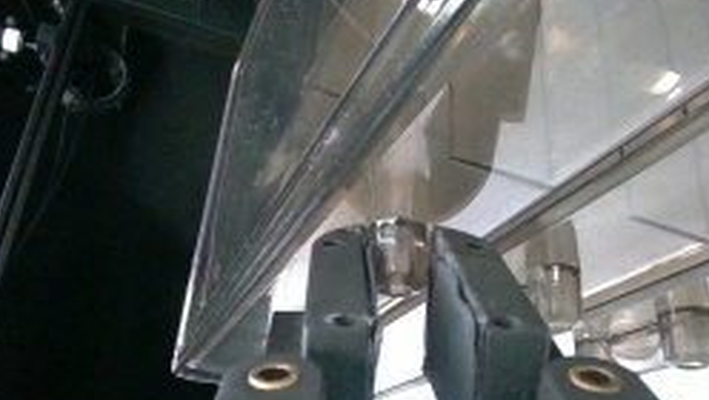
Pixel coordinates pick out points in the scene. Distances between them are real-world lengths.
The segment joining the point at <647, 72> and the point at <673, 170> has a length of 2.1 cm.
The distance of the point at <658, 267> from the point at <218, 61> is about 139.0 cm.
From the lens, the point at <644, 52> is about 7.2 cm away.
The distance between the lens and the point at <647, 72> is 7.5 cm.
